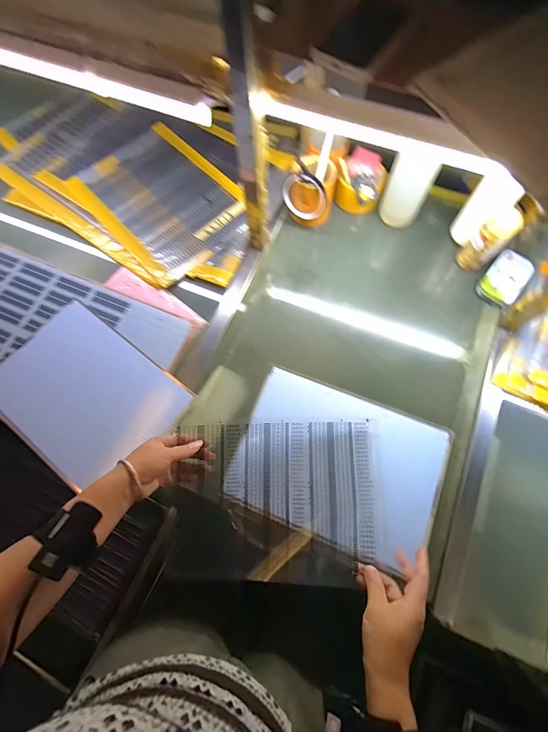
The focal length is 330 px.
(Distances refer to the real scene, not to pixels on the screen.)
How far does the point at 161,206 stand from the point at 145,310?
0.244 meters

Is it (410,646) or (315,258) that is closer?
(410,646)

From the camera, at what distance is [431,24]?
16.04 inches

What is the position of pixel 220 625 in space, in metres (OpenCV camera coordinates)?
(-0.140, 0.678, 0.873)

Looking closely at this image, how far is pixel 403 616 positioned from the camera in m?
0.384

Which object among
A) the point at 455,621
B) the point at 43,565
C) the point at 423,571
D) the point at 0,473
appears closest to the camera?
the point at 43,565

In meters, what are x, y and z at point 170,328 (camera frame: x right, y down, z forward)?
(-0.192, -0.070, 0.620)

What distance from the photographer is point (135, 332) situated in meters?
0.621

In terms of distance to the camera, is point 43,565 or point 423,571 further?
point 423,571

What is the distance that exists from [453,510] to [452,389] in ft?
0.653

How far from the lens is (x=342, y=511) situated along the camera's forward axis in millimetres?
508

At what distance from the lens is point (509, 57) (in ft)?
1.293

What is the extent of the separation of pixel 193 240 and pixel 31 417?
475mm

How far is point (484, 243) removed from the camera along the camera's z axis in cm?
58.6

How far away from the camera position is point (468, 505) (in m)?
0.524

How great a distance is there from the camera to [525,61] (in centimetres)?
39.1

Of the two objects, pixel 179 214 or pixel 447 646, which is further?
pixel 447 646

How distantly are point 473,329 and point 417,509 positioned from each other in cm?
34.9

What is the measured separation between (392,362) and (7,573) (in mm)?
606

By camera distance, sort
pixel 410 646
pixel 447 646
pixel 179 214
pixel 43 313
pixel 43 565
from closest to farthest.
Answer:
pixel 43 565 < pixel 410 646 < pixel 43 313 < pixel 179 214 < pixel 447 646

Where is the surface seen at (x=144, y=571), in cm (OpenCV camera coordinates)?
(-27.1, 42.8, 69.5)

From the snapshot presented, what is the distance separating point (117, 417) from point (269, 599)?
2.014ft

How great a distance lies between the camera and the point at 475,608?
19.98 inches
